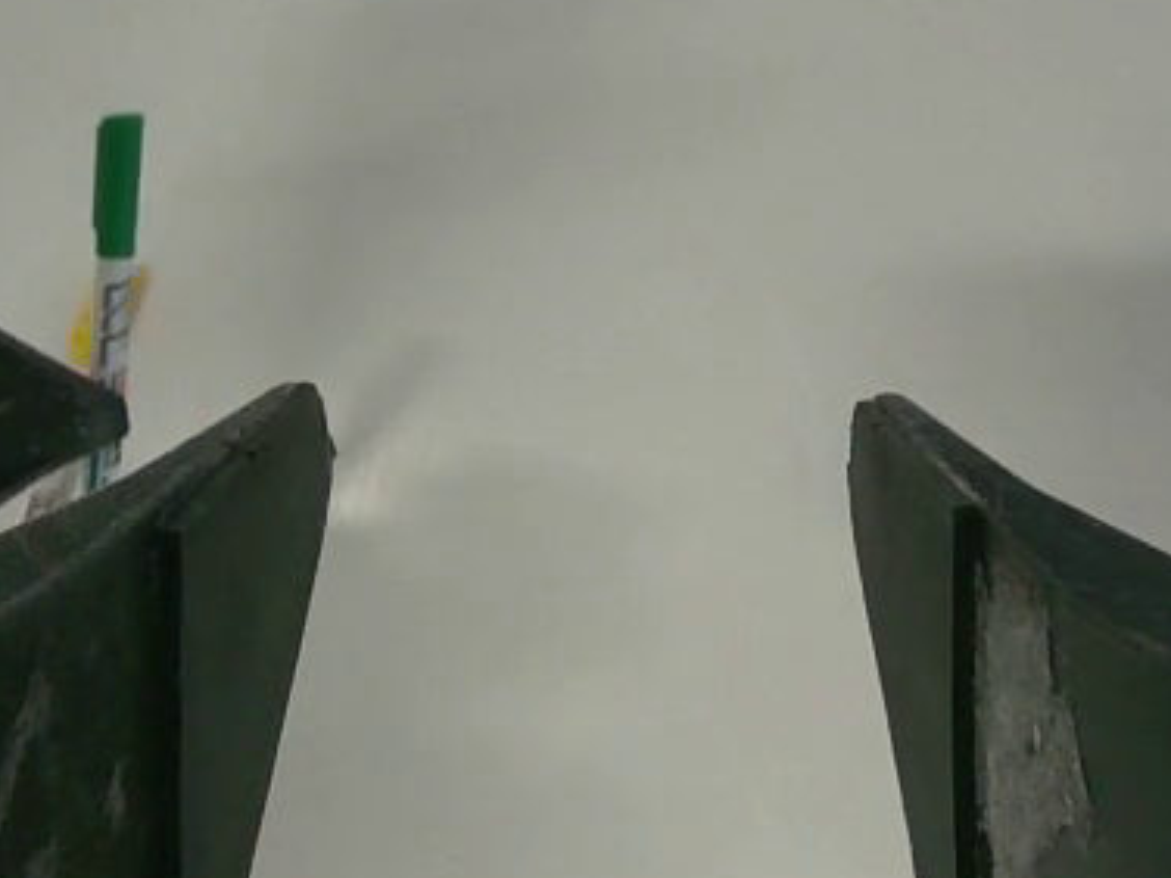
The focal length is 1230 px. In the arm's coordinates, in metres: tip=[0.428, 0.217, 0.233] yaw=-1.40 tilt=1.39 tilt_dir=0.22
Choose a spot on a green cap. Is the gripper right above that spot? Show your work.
Green cap: at (119, 144)
Where the gripper would land: (800, 705)
Offset right in the picture ≈ -0.174 m
Offset up in the picture ≈ 0.139 m
Picture right, in the arm's axes = (cos(yaw), sin(yaw)) = (cos(-1.40), sin(-1.40)) = (0.170, -0.985)
Picture up, in the arm's axes = (-sin(yaw), cos(yaw)) = (0.985, 0.170)
Move = offset right × picture right + offset up × picture up = -0.174 × (0.170, -0.985) + 0.139 × (0.985, 0.170) = (0.107, 0.195) m
Goal = tip + move = (0.428, 0.217) + (0.107, 0.195) = (0.535, 0.412) m
Length of the move = √(0.107² + 0.195²) = 0.222 m
Lined up (within 0.02 m)? 0.222 ≥ 0.02, so no
